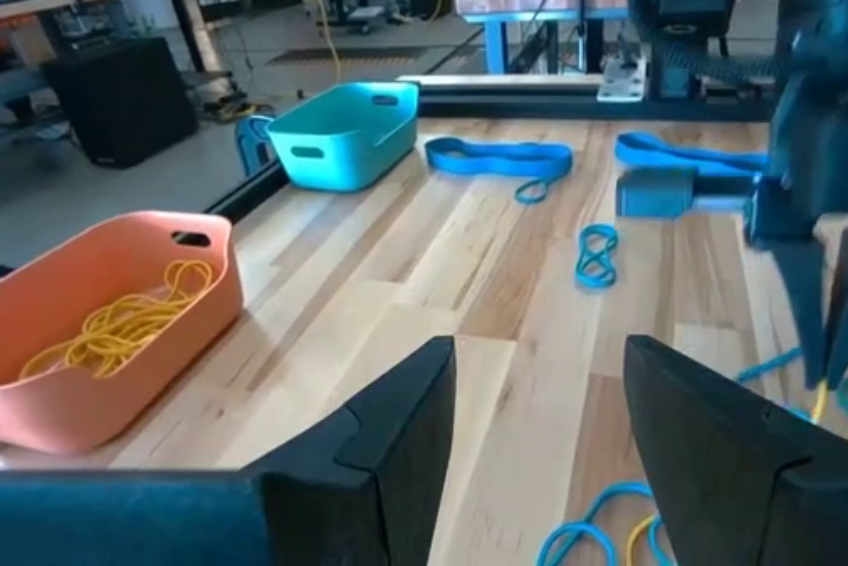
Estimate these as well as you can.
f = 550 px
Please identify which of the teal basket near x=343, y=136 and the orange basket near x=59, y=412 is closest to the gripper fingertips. The orange basket.
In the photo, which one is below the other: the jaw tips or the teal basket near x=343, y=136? The jaw tips.
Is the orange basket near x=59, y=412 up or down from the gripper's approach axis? Down.
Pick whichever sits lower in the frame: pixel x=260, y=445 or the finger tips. Pixel x=260, y=445.
